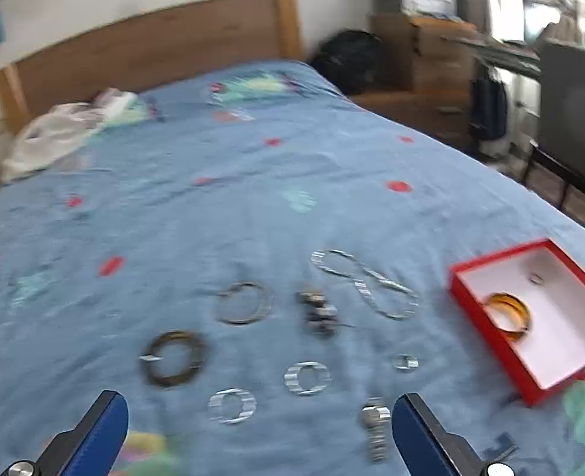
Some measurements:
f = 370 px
Is the gap between the camera and the spot at pixel (12, 166) smaller than 200 cm?
Yes.
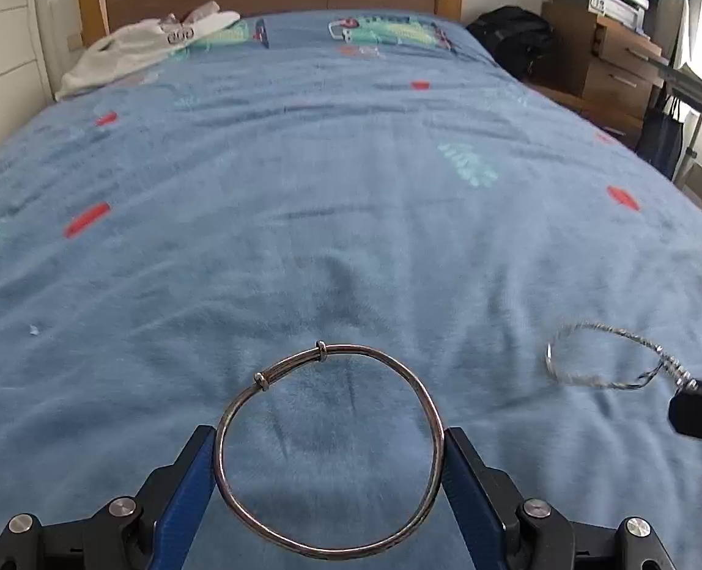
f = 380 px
Is the gap between the camera and the spot at pixel (587, 264) smaller than 10 cm?
No.
